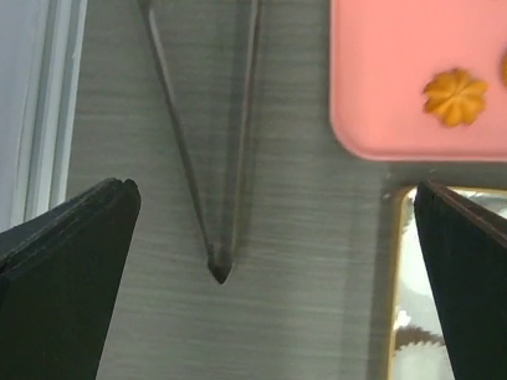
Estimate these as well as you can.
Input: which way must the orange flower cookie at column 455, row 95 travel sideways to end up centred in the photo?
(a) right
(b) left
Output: b
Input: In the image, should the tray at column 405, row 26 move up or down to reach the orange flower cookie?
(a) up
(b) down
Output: b
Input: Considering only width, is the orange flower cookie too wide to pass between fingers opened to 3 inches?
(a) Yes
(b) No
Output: b
